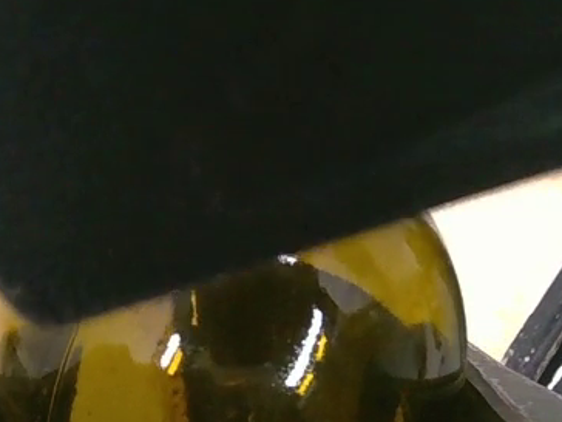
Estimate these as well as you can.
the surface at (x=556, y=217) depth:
33 cm
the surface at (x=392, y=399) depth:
9 cm
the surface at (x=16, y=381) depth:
10 cm
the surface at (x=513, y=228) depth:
33 cm
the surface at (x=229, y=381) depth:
9 cm
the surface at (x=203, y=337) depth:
9 cm
